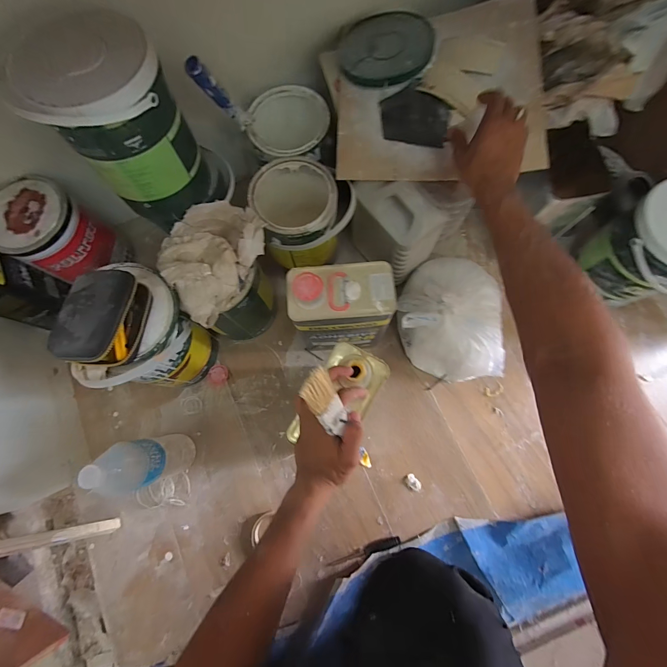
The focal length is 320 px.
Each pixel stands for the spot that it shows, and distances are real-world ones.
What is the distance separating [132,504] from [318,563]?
0.39 m

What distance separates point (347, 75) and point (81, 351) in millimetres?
627

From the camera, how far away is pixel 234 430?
690 millimetres

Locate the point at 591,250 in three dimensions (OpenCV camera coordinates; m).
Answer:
(0.539, -0.173, 0.668)

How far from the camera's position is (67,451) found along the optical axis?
0.77m

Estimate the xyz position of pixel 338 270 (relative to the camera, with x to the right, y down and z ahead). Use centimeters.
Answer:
(0.8, -9.9, 50.6)

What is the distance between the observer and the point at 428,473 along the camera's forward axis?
66.0 cm

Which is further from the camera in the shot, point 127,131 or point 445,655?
point 127,131

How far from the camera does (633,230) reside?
55.7 centimetres

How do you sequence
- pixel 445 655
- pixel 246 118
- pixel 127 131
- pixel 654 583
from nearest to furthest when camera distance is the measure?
1. pixel 654 583
2. pixel 445 655
3. pixel 127 131
4. pixel 246 118

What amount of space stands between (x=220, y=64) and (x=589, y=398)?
78.2cm

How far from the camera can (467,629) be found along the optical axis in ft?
0.80

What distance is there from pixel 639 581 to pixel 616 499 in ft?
0.15

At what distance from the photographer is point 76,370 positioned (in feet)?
1.62

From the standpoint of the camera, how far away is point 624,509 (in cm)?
19.1

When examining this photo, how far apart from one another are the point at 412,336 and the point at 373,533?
0.40 meters

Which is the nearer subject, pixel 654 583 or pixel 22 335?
pixel 654 583

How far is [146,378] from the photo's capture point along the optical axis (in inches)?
21.17

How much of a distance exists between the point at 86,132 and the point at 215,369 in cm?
45.3

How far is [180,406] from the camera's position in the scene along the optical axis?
69.8cm

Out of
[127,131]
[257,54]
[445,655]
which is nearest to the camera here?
[445,655]

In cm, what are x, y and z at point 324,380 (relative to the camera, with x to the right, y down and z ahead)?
(-1.0, 5.1, 34.5)
